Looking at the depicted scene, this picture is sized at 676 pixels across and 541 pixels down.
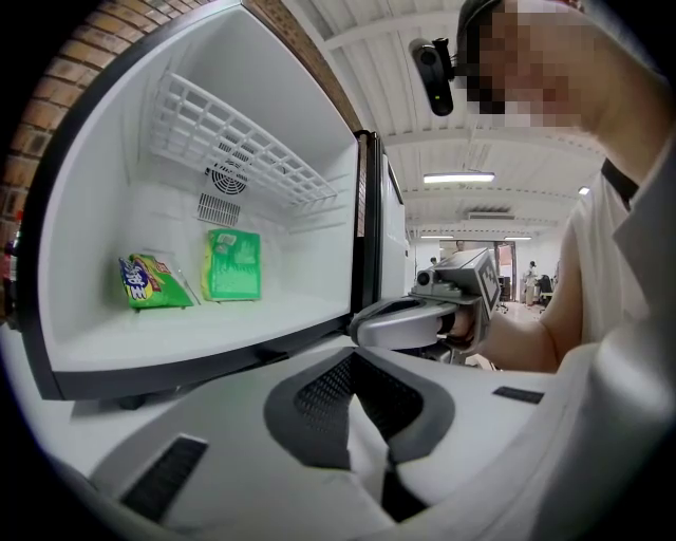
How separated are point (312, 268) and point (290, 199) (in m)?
0.178

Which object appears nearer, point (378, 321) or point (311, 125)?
point (378, 321)

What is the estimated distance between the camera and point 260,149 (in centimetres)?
19.2

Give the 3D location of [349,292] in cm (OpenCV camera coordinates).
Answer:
(0.2, 5.3, 31.5)

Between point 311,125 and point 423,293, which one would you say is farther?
point 311,125

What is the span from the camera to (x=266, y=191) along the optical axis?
1.041 feet

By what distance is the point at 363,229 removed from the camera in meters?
0.326

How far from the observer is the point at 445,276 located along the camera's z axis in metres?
0.157

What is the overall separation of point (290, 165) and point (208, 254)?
0.218 meters

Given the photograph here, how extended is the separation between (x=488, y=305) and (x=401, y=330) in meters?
0.090

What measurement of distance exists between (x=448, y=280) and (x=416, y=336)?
75mm

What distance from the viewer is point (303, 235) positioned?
379mm

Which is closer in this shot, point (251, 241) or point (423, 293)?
point (423, 293)

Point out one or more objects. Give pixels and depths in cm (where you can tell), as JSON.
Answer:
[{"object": "yellow-green snack bag", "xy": [152, 281]}, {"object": "plain green packet", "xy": [233, 263], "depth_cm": 25.9}]

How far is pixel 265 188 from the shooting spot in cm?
30.4

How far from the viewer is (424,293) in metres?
0.172

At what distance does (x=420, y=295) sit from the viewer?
0.574 ft

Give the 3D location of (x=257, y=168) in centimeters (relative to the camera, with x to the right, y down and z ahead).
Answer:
(-16.3, -17.4, 23.8)
